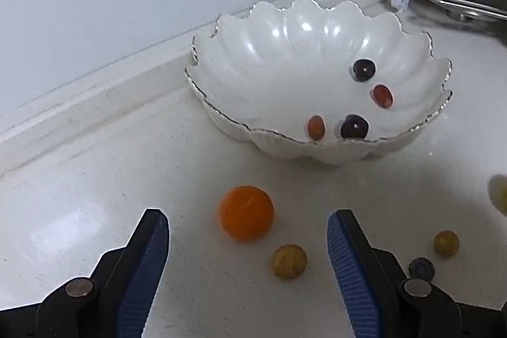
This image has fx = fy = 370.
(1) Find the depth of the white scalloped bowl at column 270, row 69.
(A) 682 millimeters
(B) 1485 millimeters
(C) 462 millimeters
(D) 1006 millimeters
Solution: (C)
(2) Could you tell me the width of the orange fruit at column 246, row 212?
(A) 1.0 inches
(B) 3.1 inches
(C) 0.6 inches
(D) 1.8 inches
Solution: (D)
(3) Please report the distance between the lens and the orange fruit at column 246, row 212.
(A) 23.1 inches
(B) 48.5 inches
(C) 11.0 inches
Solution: (C)
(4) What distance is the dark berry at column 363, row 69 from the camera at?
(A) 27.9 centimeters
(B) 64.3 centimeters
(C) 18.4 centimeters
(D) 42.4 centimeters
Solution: (D)
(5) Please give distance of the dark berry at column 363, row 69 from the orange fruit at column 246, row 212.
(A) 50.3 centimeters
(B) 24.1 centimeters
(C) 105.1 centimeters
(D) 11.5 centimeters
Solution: (B)
